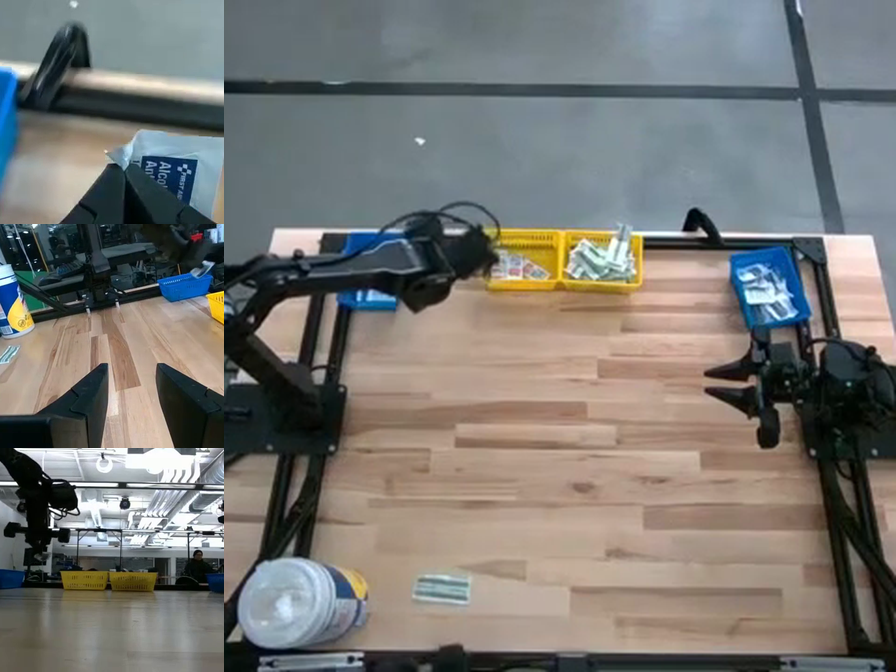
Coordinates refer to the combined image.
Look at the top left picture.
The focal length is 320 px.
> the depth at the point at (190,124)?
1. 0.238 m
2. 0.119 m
1. 0.238 m
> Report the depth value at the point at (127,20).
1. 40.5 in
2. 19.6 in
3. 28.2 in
1. 40.5 in
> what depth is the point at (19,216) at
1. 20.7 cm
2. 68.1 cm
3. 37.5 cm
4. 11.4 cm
1. 20.7 cm
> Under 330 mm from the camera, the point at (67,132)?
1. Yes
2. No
1. Yes
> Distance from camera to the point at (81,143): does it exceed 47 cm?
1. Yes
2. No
2. No
